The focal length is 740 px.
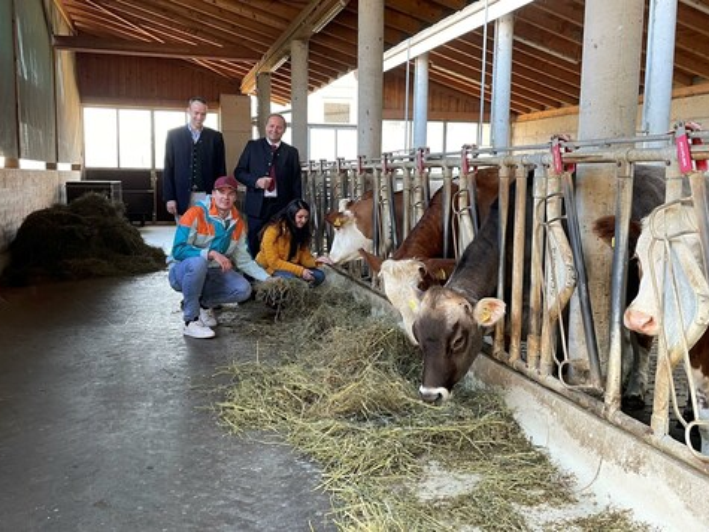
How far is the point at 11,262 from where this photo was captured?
8.80m

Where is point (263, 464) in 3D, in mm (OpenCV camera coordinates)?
(-379, 824, 3084)

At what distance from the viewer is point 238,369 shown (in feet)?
14.3

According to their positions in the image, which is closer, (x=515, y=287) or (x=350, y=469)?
(x=350, y=469)

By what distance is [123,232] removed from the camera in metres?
9.79

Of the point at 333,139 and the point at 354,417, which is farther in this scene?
the point at 333,139

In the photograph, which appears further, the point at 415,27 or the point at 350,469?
the point at 415,27

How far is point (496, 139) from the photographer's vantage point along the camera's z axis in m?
11.3

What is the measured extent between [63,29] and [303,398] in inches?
624

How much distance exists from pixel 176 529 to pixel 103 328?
11.5 ft

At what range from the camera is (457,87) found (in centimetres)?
2122

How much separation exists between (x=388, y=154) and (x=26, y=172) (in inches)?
252

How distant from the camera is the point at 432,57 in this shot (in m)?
17.3

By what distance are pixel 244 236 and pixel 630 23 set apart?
3317 millimetres

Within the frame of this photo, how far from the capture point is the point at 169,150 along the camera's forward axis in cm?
645

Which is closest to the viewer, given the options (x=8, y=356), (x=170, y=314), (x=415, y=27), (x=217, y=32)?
(x=8, y=356)

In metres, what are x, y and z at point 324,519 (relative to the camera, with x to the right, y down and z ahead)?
(-0.10, 0.89, 2.60)

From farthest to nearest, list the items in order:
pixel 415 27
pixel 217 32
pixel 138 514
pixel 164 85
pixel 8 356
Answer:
pixel 164 85 → pixel 217 32 → pixel 415 27 → pixel 8 356 → pixel 138 514

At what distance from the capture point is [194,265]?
205 inches

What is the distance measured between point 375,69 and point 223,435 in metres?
5.60

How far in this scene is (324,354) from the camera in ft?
14.6

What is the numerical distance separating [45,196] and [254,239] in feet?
21.1

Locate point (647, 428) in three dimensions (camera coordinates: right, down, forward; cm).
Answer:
(103, 57, 261)
